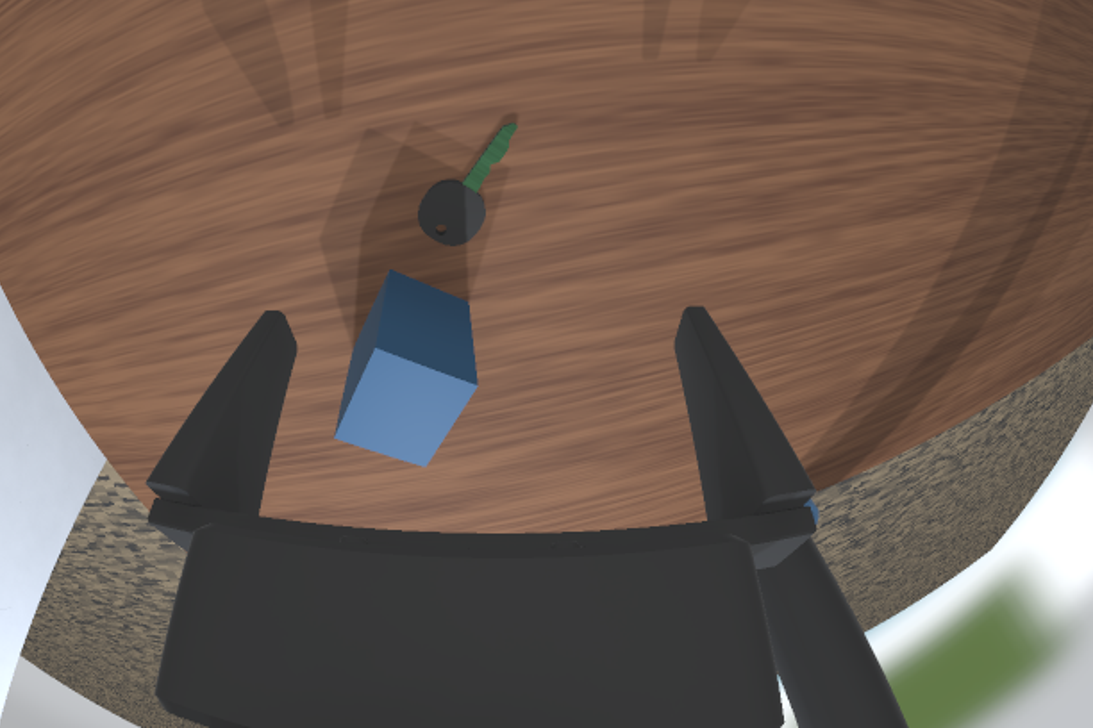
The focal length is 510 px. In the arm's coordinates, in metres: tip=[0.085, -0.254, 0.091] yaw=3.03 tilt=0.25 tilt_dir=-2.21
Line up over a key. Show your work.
Key: at (461, 197)
Where the gripper would land: (468, 238)
Gap right in the image ≈ -0.001 m
Gap up in the image ≈ 0.017 m
Image right, in the arm's axes = (cos(yaw), sin(yaw)) = (cos(3.03), sin(3.03)) = (-0.994, 0.111)
Image up, in the arm's axes = (-sin(yaw), cos(yaw)) = (-0.111, -0.994)
Move = gap right × image right + gap up × image up = -0.001 × (-0.994, 0.111) + 0.017 × (-0.111, -0.994) = (-0.001, -0.017) m
Goal = tip + move = (0.085, -0.254) + (-0.001, -0.017) = (0.084, -0.271) m
Distance to move = √((-0.001)² + (-0.017)²) = 0.017 m
Lined up already (within 0.02 m)? 0.017 < 0.02, so yes
